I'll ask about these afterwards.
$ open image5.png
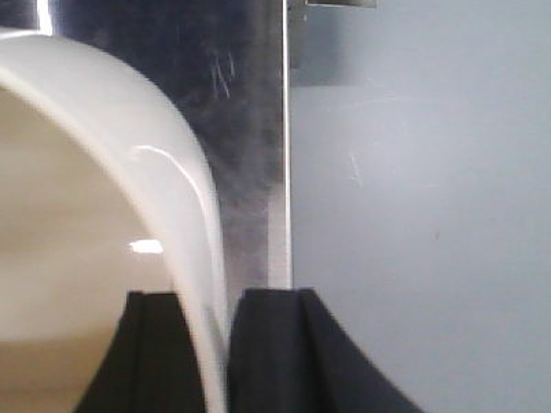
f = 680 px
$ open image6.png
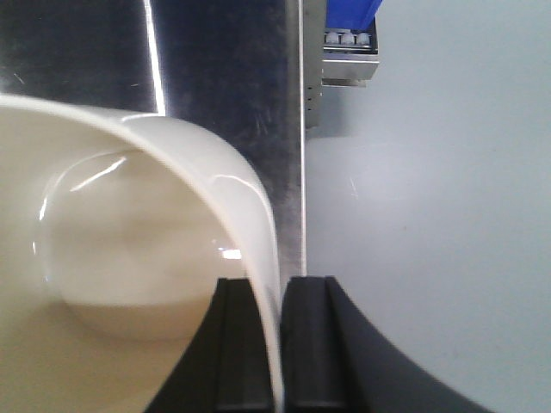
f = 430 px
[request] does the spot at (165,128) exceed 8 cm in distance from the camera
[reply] Yes
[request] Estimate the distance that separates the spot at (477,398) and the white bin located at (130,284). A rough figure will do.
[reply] 106 cm
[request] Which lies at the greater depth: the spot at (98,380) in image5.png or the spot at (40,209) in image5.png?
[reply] The spot at (40,209) in image5.png
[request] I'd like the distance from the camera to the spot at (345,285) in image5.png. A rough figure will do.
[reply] 104 cm
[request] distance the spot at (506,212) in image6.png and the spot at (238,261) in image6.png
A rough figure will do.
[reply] 103 cm
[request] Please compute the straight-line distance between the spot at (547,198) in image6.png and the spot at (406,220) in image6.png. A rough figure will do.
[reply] 32 cm
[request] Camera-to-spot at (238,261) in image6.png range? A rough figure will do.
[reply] 18 cm
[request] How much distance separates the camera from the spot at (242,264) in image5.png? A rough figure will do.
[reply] 25 cm
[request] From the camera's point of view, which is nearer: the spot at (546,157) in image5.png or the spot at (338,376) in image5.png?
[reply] The spot at (338,376) in image5.png
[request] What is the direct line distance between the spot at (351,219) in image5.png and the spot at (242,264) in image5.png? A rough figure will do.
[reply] 81 cm
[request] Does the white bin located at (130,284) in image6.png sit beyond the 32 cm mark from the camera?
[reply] No
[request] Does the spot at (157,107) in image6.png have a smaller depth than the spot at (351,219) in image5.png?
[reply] Yes
